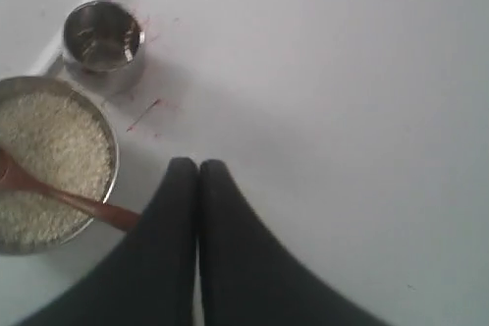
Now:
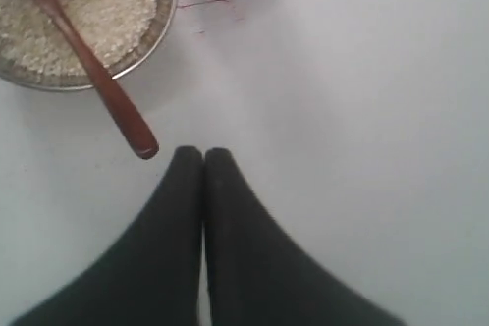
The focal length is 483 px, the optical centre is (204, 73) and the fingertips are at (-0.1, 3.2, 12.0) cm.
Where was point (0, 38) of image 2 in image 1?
[15, 232]
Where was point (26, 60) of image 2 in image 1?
[41, 235]
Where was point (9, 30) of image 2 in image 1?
[18, 223]
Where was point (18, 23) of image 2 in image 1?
[20, 213]
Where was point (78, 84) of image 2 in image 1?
[83, 224]
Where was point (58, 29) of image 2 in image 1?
[50, 199]
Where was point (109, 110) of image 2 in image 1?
[110, 224]
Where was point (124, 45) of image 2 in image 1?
[101, 178]
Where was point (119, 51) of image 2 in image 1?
[100, 184]
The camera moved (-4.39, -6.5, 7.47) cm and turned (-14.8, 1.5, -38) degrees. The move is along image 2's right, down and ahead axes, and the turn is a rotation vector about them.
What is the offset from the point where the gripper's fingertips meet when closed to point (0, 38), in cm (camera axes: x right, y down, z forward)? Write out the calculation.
Same point in image 1: (15, 232)
Lens distortion: small
Without the rotation = (15, 232) rotated by (14.8, -1.5, 38) degrees = (-14, -39)
Disparity in y = -39 - 38 = -77 px
Pixels from centre = -39 - 73 = -112 px
Depth = (focal length · move down - pixels from centre · move ahead) / disparity = (483 · (-6.5) - (-112) · 7.47) / (-77) = (-3139.5 - (-836.64)) / (-77) = -2302.86 / (-77) = 29.9 cm
Right of the camera = (x - centre x) · depth / focal length = (0 - 204) · 29.9 / 483 = -12.6 cm
Down from the camera = (y - centre y) · depth / focal length = (38 - 73) · 29.9 / 483 = -2.2 cm
From the fingertips = (right, down, depth) - fingertips = (-12.6, -2.2, 29.9) - (-0.1, 3.2, 12.0) = (-12.5, -5.4, 17.9) cm
Between the fingers? no
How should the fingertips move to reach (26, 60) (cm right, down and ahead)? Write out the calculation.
Same point in image 1: (41, 235)
Lens distortion: small
Without the rotation = (41, 235) rotated by (14.8, -1.5, 38) degrees = (6, -21)
Disparity in y = -21 - 60 = -81 px
Pixels from centre = -21 - 73 = -94 px
Depth = (focal length · move down - pixels from centre · move ahead) / disparity = (483 · (-6.5) - (-94) · 7.47) / (-81) = (-3139.5 - (-702.18)) / (-81) = -2437.32 / (-81) = 30.1 cm
Right of the camera = (x - centre x) · depth / focal length = (26 - 204) · 30.1 / 483 = -11.1 cm
Down from the camera = (y - centre y) · depth / focal length = (60 - 73) · 30.1 / 483 = -0.8 cm
From the fingertips = (right, down, depth) - fingertips = (-11.1, -0.8, 30.1) - (-0.1, 3.2, 12.0) = (-11.0, -4.0, 18.1) cm
Between the fingers? no
